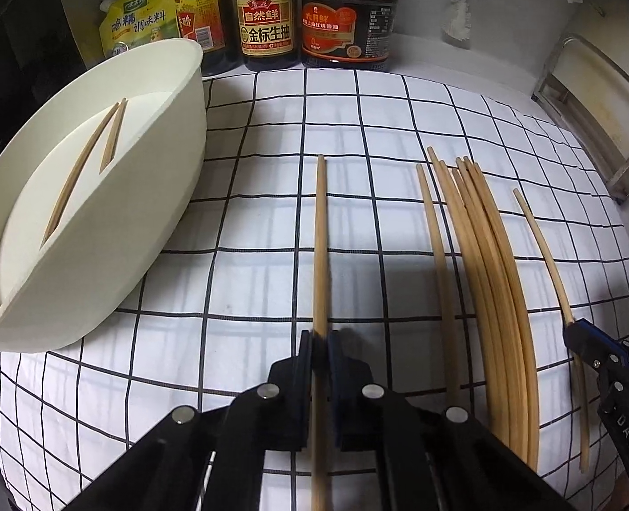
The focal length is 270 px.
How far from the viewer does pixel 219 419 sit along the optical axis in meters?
0.069

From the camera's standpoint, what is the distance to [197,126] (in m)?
0.135

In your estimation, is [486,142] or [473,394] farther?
[486,142]

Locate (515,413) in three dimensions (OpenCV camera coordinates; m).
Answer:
(0.113, 0.087, 0.102)

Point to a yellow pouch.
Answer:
(138, 21)

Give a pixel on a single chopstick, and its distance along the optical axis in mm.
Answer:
(436, 248), 151 mm

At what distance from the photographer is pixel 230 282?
0.142 meters

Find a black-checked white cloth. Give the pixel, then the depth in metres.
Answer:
(231,283), 0.142 metres

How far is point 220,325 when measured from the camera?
13.1 centimetres

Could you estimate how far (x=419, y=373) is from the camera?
0.396 feet

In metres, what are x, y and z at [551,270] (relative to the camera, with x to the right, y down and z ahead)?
(0.177, 0.008, 0.146)

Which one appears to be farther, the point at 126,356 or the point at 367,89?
the point at 367,89

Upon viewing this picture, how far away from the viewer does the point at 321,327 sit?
0.129m

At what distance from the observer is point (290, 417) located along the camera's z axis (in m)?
0.069

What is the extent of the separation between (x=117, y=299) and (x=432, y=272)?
176mm

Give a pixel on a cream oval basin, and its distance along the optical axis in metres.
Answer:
[156,221], 0.120 metres

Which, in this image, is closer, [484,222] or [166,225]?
[166,225]

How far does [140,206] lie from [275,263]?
0.077 metres

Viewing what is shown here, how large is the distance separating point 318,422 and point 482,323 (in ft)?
0.340

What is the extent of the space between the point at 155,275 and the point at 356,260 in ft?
0.391

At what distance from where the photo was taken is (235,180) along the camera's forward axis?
17.5 cm
